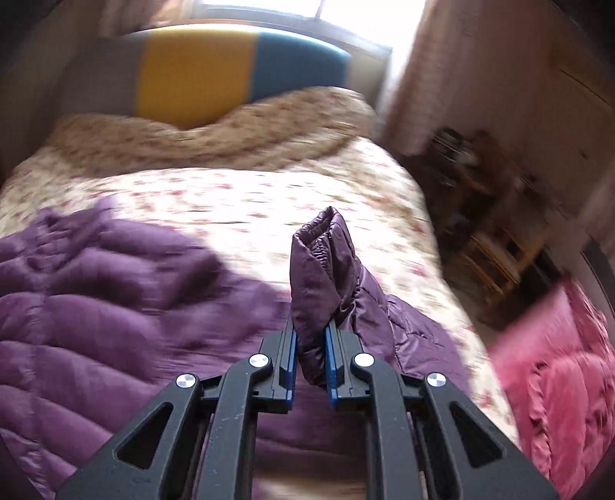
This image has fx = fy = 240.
Looking at pixel [425, 402] and pixel [134, 346], the camera sits closer to pixel [425, 402].
Between pixel [242, 347] and pixel [180, 369], the one that comes first in depth is pixel [180, 369].
Pixel [134, 346] and pixel [338, 132] sit about 0.818 m from each other.
The distance of pixel [278, 224] from pixel [264, 264] is about 0.118 m.
Pixel [278, 224] and pixel [338, 132] differ in depth, and the closer of them is pixel [278, 224].
As far as I can tell, pixel [264, 264] is 0.282 m from the camera.
From pixel [180, 369] to pixel [242, 347] it is 0.055 m.
